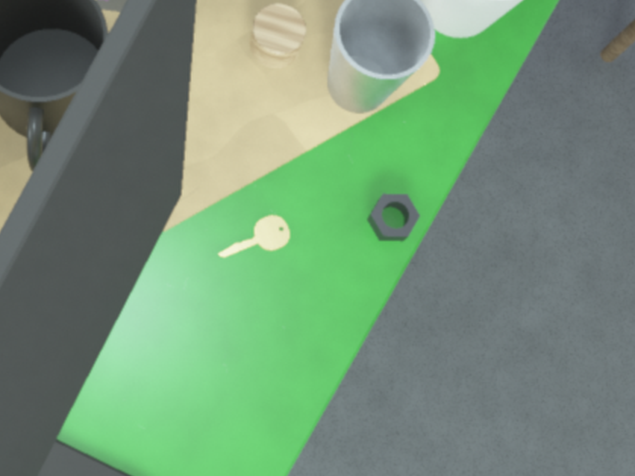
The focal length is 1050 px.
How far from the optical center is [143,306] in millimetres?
755

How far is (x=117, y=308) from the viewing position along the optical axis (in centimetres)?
61.9

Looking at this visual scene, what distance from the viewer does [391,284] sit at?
30.94 inches

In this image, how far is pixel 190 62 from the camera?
45.2 cm

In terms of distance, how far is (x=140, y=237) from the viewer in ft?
1.855

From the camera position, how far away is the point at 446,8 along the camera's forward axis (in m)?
0.786
